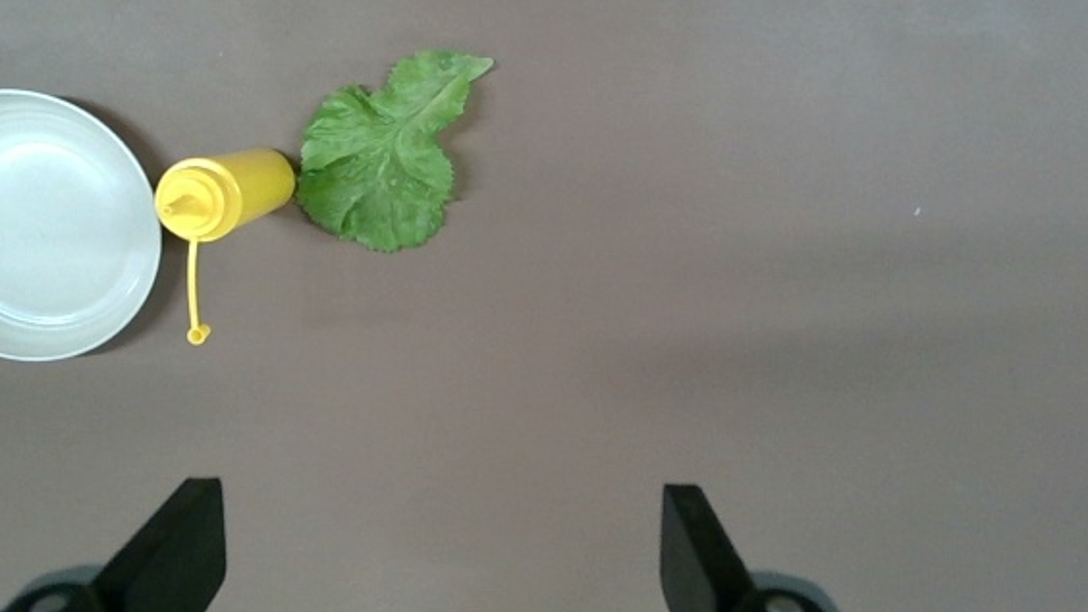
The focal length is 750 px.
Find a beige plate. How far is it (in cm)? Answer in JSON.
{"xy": [18, 224], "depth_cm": 55.0}
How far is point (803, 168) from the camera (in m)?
0.56
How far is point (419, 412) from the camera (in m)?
0.58
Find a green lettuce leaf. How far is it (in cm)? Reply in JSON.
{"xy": [382, 155], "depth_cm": 53.4}
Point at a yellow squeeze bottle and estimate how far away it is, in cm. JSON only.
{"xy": [228, 194], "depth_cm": 41.5}
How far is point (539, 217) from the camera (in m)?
0.56
